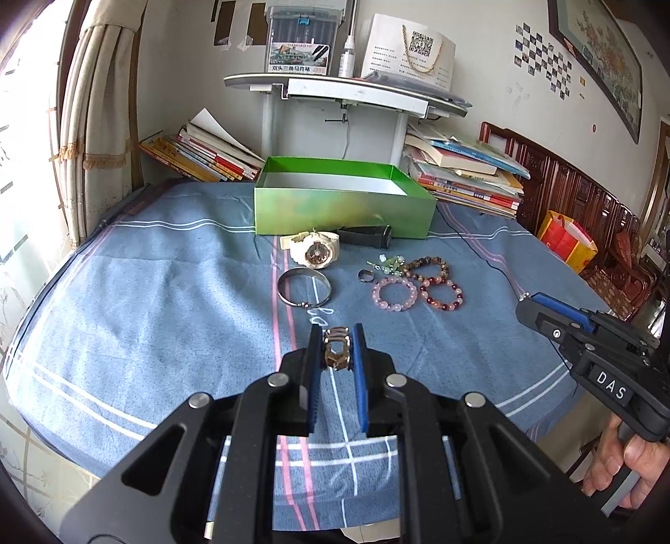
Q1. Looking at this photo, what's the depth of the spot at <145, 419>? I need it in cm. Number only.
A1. 13.1

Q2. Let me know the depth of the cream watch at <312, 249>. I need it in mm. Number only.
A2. 300

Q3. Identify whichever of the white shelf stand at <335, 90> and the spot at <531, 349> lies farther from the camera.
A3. white shelf stand at <335, 90>

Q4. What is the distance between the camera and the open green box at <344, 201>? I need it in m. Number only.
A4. 0.348

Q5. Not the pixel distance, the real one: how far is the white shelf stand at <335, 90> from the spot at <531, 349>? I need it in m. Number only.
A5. 0.463

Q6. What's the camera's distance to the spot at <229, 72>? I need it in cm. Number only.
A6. 48.7

